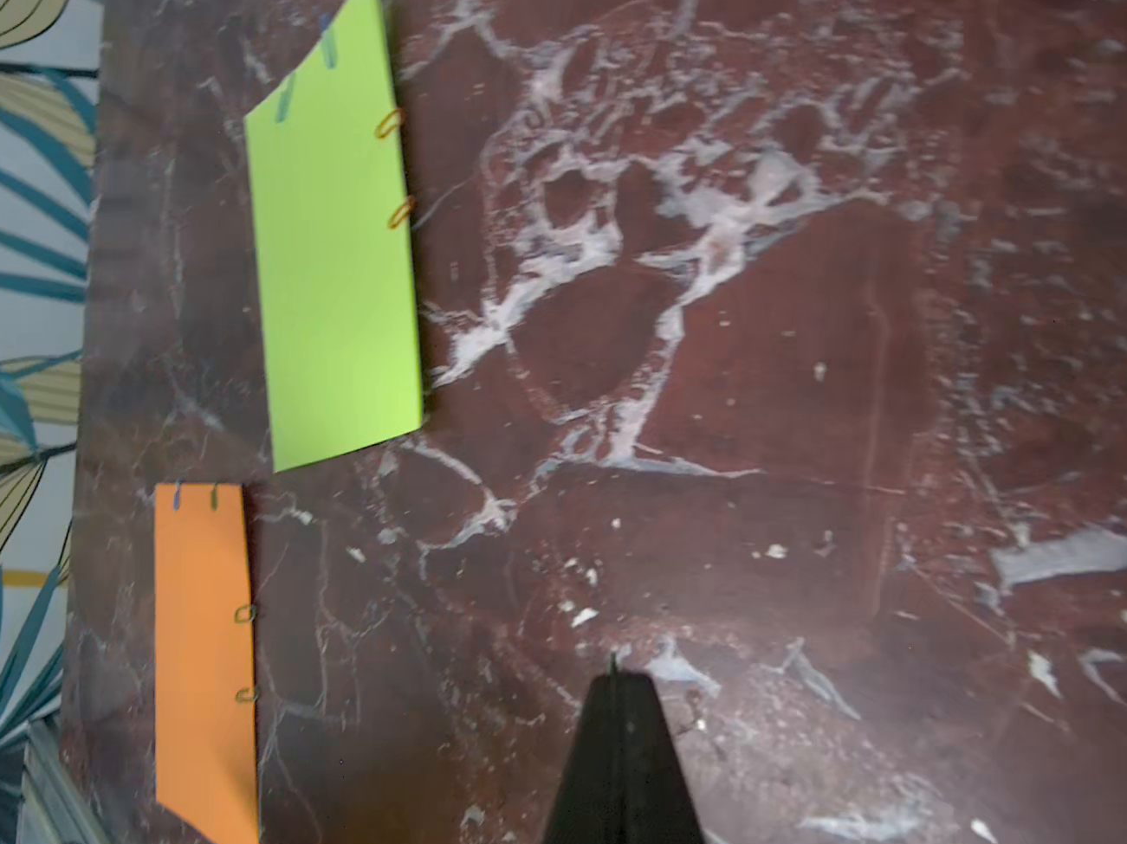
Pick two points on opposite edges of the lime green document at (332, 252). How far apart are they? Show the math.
True size ≈ 21.1 cm
Endpoints: (315, 46), (350, 450)
Size in pixels = sqrt((350 - 315)^2 + (450 - 46)^2) = 406 px
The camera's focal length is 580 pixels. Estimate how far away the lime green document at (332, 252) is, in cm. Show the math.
Distance = focal length * true size / size in pixels = 580 * 21.1 / 406 = 30.1 cm
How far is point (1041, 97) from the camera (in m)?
0.14
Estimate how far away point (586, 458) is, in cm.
21.4
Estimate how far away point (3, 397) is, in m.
0.58
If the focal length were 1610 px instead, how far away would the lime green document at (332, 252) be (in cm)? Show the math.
Distance = focal length * true size / size in pixels = 1610 * 21.1 / 406 = 83.7 cm
